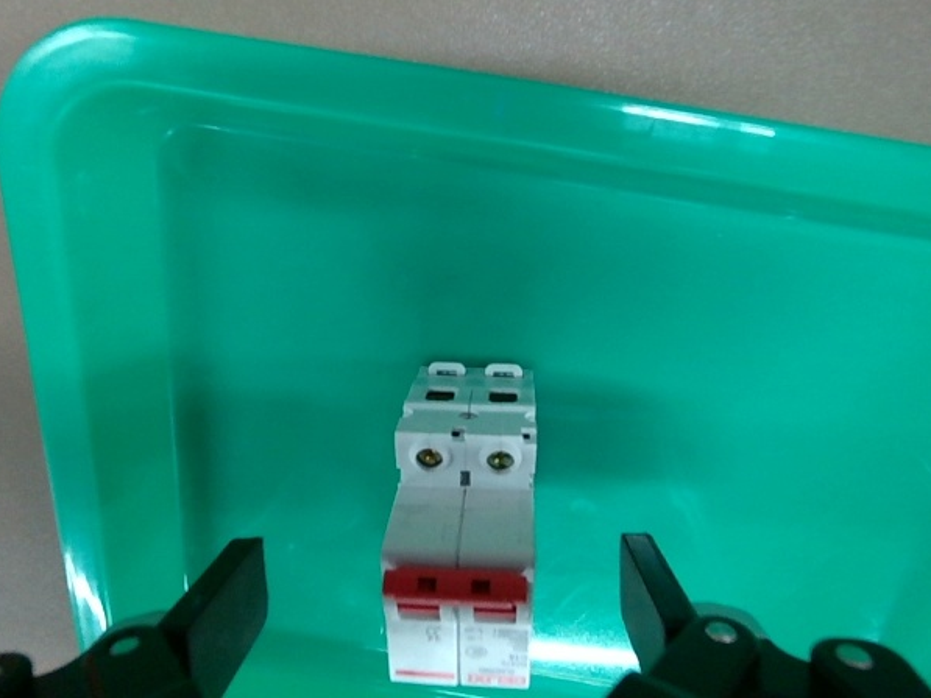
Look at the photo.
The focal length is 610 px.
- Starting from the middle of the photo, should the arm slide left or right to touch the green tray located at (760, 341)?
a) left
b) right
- b
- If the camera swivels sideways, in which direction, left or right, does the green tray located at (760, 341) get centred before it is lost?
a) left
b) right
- b
